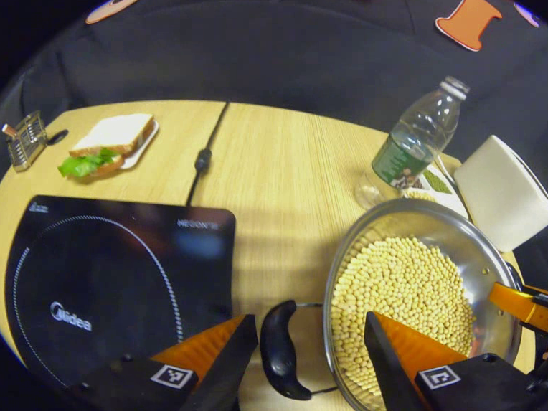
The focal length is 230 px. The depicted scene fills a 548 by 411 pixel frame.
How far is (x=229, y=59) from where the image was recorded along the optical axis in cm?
34.1

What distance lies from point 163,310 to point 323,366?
143 millimetres

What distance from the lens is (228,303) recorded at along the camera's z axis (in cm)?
14.3

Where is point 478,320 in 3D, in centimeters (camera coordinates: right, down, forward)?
(26.6, 17.2, 16.8)

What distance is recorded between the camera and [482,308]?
0.575 feet

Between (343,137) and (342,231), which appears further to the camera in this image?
(343,137)

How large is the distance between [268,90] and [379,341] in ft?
1.57

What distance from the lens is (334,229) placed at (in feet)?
0.85

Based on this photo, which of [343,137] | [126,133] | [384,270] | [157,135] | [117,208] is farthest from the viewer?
[343,137]

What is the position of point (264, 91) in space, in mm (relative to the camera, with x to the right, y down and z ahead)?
(-28, -265, 412)

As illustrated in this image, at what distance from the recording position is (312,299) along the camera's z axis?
0.20 m

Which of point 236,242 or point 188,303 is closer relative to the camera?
point 188,303

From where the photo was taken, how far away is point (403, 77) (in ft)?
1.09

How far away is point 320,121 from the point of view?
430 millimetres

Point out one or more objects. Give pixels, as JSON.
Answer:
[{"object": "induction cooktop", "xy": [98, 283]}]

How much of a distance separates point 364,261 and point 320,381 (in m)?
0.14

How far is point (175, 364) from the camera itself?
0.225ft

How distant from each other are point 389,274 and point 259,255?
0.456ft
